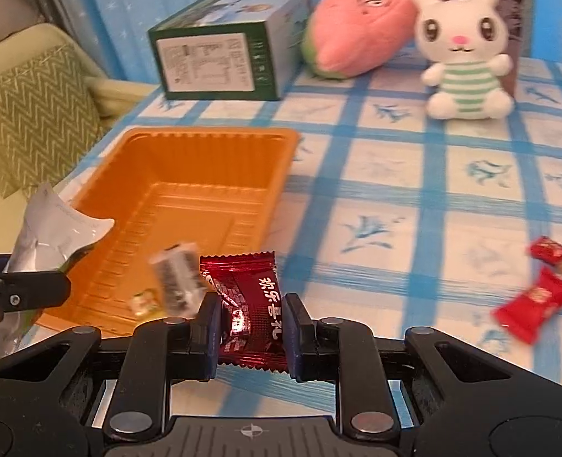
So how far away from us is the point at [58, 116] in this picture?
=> It's about 1.101 metres away.
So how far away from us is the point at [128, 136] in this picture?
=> It's about 0.459 metres away.
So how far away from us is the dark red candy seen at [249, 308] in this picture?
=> It's about 0.140 metres away.
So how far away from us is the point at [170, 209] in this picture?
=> It's about 0.456 metres away.
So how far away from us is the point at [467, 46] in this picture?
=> It's about 0.433 metres away.
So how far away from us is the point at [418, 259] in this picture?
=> It's about 0.363 metres away.
